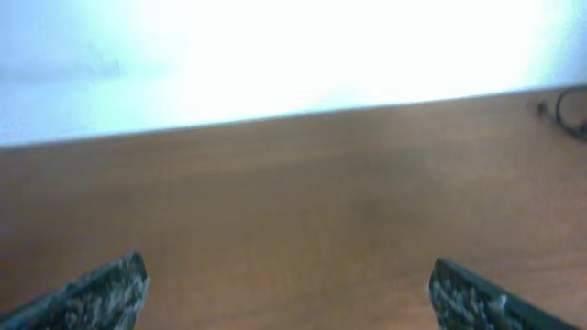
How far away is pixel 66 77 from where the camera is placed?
0.50 meters

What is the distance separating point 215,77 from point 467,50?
506 mm

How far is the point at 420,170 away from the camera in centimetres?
47.2

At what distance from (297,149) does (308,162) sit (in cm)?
3.7

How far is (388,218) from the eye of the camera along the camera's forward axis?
40.5 centimetres

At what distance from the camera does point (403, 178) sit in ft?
1.51

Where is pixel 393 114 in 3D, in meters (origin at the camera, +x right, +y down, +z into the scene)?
(0.196, -0.102, 0.590)

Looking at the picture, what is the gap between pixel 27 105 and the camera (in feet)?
1.70

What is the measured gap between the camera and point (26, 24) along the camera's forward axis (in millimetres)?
439

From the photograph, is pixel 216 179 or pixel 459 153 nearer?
pixel 216 179

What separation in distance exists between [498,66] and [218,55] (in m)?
0.59

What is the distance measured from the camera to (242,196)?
43.7cm

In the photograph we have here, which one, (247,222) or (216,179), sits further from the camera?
(216,179)

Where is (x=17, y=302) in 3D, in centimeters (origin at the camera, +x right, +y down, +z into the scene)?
(-30.5, 15.2, 32.7)

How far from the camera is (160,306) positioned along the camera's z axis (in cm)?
32.2

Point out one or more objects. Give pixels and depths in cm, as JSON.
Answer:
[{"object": "white wall", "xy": [274, 55], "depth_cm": 53.9}]

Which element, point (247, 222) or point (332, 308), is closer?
point (332, 308)

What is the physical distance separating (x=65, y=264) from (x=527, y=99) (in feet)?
2.81
